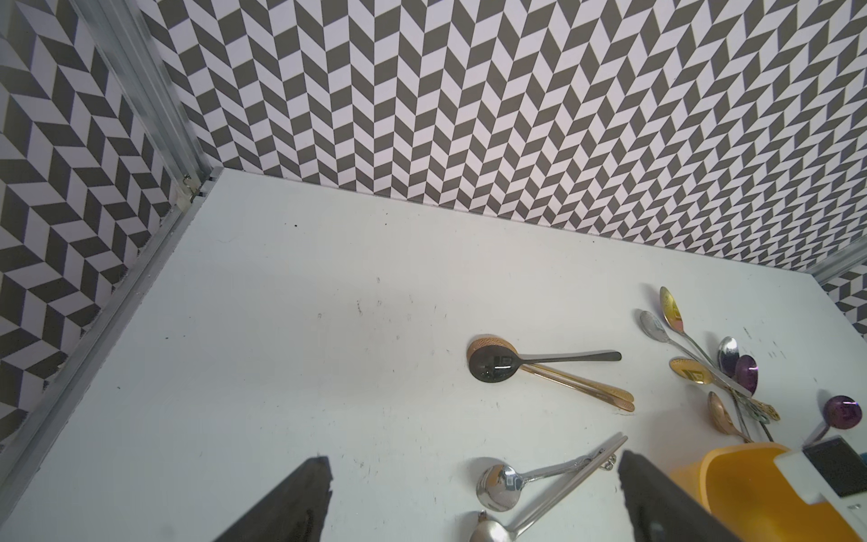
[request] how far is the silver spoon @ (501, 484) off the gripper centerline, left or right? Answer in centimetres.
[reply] right 4.1cm
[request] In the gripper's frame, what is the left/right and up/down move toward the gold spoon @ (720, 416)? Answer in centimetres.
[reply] right 33.2cm, then down 21.8cm
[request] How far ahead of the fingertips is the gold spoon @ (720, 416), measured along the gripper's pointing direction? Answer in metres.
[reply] roughly 0.209m
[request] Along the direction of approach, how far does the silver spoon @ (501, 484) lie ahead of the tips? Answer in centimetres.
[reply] roughly 11.0cm
